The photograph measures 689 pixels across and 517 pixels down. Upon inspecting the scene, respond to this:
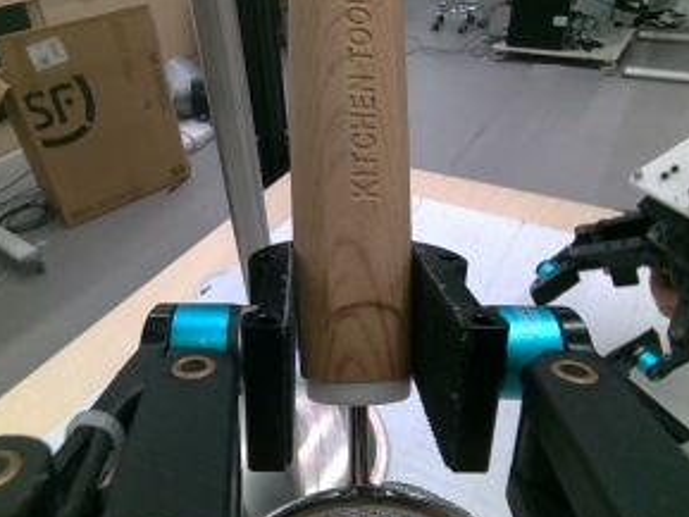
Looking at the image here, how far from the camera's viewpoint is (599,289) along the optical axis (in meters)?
0.54

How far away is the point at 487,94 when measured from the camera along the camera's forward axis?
9.186ft

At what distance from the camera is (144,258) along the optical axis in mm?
1643

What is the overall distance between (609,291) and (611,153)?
6.309 feet

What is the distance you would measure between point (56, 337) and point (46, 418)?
3.542 ft

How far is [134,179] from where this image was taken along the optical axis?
1.89 metres

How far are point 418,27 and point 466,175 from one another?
6.886 feet

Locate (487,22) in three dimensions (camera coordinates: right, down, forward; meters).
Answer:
(0.975, -1.623, 3.634)

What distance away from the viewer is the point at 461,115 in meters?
2.57

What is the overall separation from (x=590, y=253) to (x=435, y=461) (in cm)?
19.5

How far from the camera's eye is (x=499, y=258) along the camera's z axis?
1.906 feet

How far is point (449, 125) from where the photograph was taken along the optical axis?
248.4 centimetres

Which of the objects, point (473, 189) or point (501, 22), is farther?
point (501, 22)

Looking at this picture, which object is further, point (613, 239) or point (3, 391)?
point (3, 391)

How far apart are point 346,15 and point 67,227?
1.99 m

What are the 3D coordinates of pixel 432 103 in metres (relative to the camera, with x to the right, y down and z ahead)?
(0.450, -0.802, 2.719)

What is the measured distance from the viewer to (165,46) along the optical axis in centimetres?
272.9

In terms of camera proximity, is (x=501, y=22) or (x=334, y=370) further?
(x=501, y=22)

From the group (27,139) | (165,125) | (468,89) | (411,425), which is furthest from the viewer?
(468,89)

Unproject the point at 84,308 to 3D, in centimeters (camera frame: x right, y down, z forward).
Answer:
(-75.8, 14.6, 144.2)

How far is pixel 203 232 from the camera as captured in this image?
69.31 inches

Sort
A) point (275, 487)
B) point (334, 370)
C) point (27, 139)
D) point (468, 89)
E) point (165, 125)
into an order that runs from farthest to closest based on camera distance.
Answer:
point (468, 89) → point (165, 125) → point (27, 139) → point (275, 487) → point (334, 370)

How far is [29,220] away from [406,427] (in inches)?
75.17
